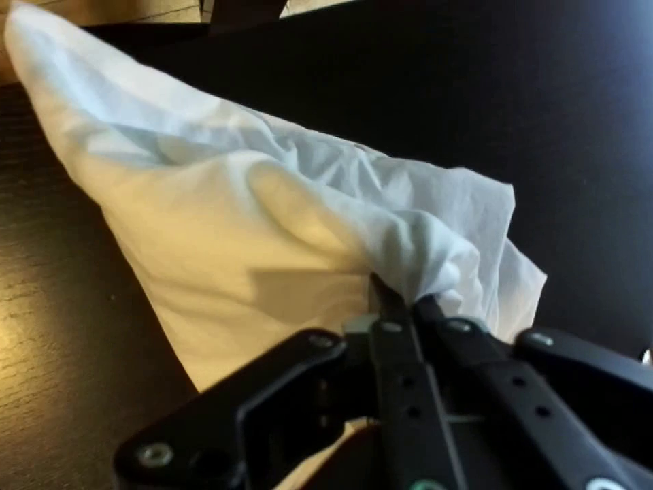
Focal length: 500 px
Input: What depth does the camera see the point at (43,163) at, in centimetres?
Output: 29 cm
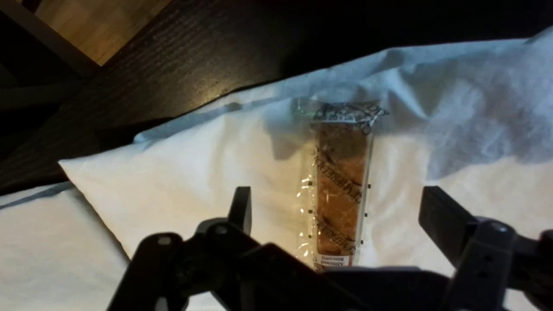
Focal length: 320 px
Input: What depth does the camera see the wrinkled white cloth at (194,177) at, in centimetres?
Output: 20 cm
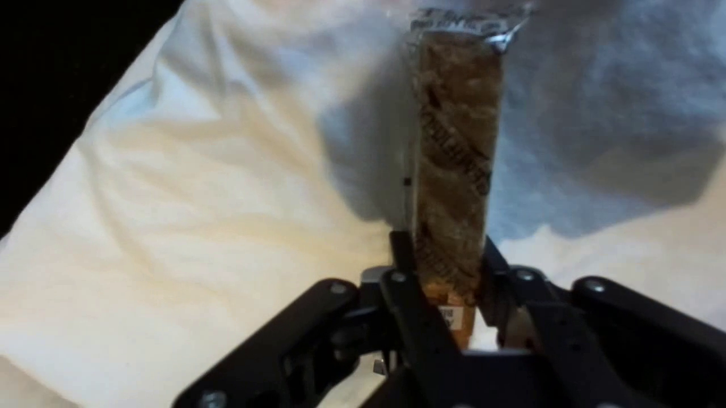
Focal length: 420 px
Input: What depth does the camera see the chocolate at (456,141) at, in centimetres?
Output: 12 cm
